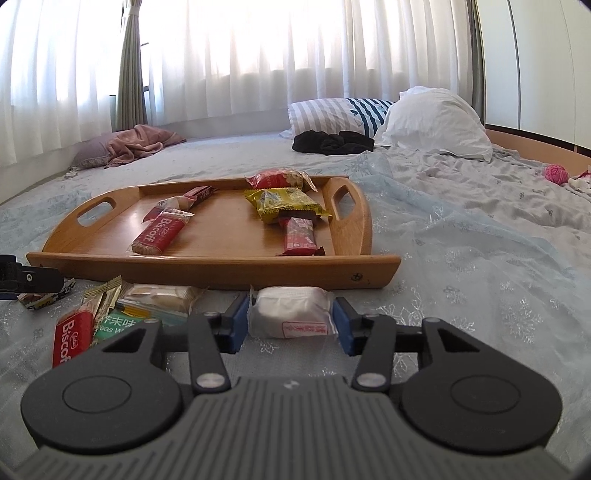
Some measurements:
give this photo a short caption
a gripper holds a small wrapped item in front of a wooden tray of packets.
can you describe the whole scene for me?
a black gripper with blue pads has a small white item in clear wrapping between its jaws, in front of a wooden tray with handles that holds a few red and yellow packets. more packets lie on a clear patterned sheet to the left of the gripper. behind the tray there are pillows, some crumpled cloth and bright windows with sheer white curtains.
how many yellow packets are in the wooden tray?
just one
What is the distance between the camera and the white wrapped snack at <292, 311> (centimeters)? No need to be exact. Write numbers in words.
Fourteen centimetres.
The spot at <220, 130> is how far from the camera (centimeters)? No need to be exact. Write numbers in words.
One hundred sixty-five centimetres.
For the green packet at <118, 323> and the spot at <400, 302>, whose distance to the camera is larger?
The spot at <400, 302>.
